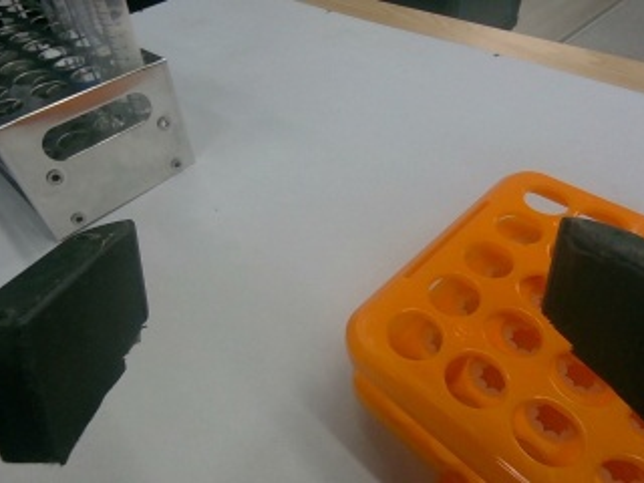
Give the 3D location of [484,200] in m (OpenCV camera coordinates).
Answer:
(0.069, -0.017, 0.187)

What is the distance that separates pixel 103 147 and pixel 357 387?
7.64 inches

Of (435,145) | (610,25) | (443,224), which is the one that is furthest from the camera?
(610,25)

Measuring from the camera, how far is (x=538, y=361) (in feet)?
0.442

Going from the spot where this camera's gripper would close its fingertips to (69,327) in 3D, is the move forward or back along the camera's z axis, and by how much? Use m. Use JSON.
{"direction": "back", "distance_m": 0.046}

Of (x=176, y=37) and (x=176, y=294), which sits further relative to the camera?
(x=176, y=37)

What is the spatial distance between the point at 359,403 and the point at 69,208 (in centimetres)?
19.5

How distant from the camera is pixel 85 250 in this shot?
0.246 ft

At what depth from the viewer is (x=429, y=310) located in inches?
5.88

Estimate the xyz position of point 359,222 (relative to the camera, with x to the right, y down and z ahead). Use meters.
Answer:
(0.021, -0.011, 0.252)

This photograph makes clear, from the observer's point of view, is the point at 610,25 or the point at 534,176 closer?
the point at 534,176

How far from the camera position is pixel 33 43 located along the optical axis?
276mm

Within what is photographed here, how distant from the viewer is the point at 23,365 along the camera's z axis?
0.058 meters

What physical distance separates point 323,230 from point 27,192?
0.160m

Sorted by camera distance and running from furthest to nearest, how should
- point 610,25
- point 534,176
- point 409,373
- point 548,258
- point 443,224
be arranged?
1. point 610,25
2. point 443,224
3. point 534,176
4. point 548,258
5. point 409,373

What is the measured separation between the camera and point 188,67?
405mm

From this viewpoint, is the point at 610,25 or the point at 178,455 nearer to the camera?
the point at 178,455

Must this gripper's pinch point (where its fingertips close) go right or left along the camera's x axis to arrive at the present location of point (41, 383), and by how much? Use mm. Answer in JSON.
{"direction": "left", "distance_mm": 46}

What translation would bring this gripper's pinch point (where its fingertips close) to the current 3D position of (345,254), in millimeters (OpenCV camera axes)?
(6, 1, 123)

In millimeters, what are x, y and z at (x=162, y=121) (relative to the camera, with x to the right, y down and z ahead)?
(-98, -74, 267)

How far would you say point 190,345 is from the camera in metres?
0.202

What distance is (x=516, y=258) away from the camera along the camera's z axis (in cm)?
16.3

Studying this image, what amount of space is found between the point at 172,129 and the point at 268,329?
0.149 metres

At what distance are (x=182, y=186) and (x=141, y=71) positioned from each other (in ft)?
0.239

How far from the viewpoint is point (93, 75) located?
23.9cm

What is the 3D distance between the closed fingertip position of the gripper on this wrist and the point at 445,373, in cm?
5.1

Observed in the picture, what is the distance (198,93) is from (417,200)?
220 millimetres
